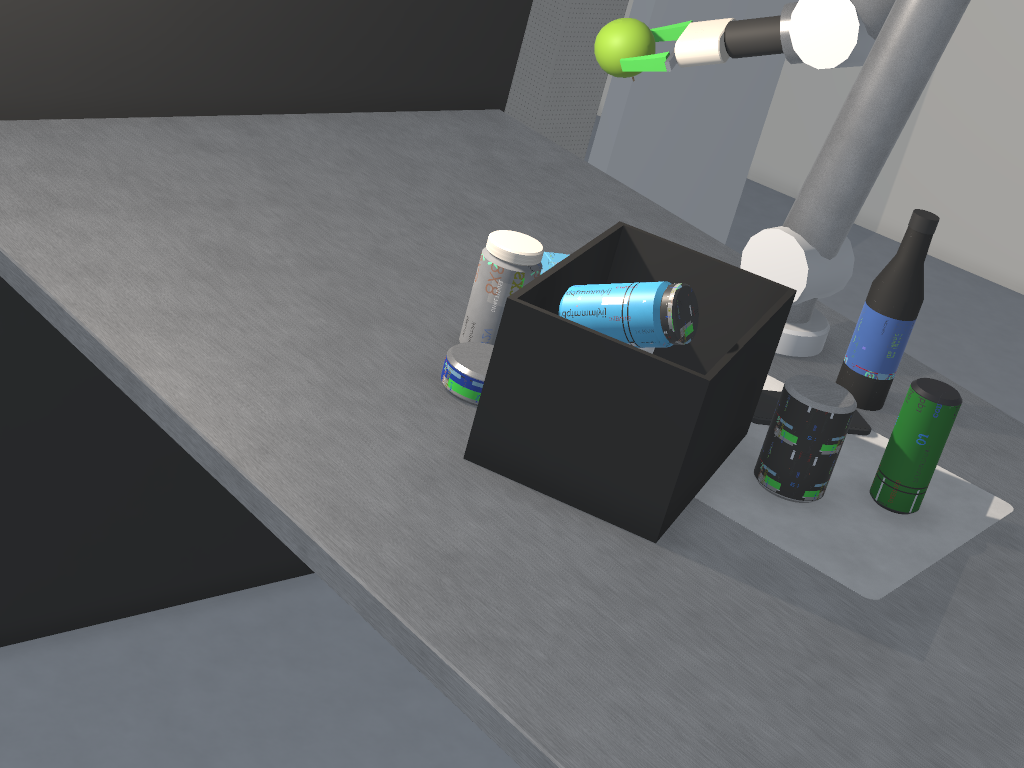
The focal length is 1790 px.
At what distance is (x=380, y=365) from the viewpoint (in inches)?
71.66

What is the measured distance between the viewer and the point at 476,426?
1.67 metres

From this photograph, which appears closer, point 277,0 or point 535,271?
point 535,271

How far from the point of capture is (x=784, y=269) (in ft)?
6.81

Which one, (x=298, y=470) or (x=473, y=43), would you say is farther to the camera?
(x=473, y=43)

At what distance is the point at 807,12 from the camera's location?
207.5cm

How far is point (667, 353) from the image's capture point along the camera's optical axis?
1891 mm

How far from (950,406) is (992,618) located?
0.22 meters

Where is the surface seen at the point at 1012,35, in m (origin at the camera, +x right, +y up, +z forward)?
(1.404, 0.978, 5.010)

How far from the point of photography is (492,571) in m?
1.52

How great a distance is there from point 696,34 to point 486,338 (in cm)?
53.9

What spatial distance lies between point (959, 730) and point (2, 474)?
1.43 meters

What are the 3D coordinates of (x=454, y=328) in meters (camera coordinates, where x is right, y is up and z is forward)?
(-0.063, 0.061, 1.948)

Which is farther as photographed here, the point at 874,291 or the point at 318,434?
the point at 874,291

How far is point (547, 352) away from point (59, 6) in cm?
88.4

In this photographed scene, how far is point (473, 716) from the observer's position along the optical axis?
4.491 ft

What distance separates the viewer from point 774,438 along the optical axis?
176.5 cm
